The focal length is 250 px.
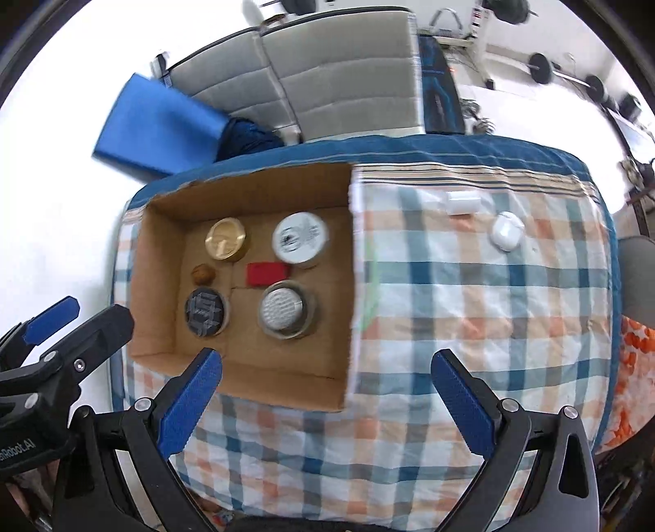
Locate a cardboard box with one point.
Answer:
[159, 287]

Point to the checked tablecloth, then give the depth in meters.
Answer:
(471, 310), 0.289 meters

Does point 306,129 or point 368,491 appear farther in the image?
point 306,129

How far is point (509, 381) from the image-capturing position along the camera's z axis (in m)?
0.256

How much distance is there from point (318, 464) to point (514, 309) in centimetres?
35.6

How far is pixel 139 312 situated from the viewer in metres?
0.315

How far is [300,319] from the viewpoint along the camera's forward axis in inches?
11.27

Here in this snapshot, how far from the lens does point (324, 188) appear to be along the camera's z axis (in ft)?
0.996

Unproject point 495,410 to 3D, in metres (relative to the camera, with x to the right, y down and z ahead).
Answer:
(0.057, 0.044, 0.062)

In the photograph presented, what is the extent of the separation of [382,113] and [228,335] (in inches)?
28.72

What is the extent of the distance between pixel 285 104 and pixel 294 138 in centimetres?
13.2

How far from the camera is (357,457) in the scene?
0.946ft

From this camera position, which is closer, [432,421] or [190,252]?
[432,421]

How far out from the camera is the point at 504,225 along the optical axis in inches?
10.88

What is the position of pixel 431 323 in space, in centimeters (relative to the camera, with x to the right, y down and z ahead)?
(13.6, 5.7, 30.1)

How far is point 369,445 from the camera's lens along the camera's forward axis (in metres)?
0.290

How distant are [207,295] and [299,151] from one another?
27.6cm

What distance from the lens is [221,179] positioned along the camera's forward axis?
0.925ft

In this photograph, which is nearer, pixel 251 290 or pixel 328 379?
pixel 328 379
